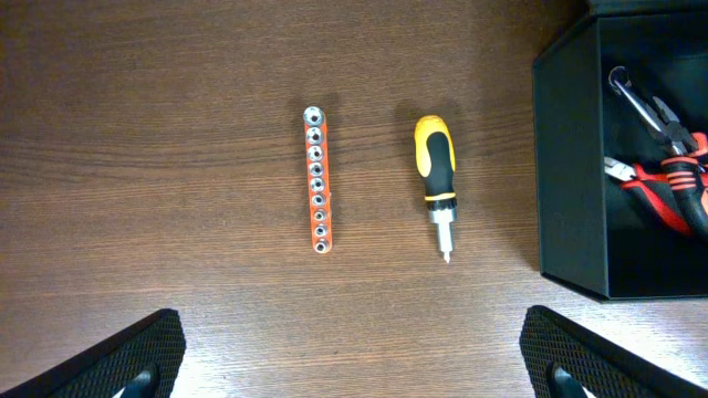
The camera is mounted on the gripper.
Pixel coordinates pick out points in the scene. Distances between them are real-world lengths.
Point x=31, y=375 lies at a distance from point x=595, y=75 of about 51 cm.
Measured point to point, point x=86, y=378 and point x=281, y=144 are 26 cm apart.
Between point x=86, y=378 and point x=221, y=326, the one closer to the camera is point x=86, y=378.
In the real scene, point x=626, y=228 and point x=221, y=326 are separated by 36 cm, point to point.
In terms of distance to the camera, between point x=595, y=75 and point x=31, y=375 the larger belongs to point x=31, y=375.
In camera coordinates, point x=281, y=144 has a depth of 31 cm.
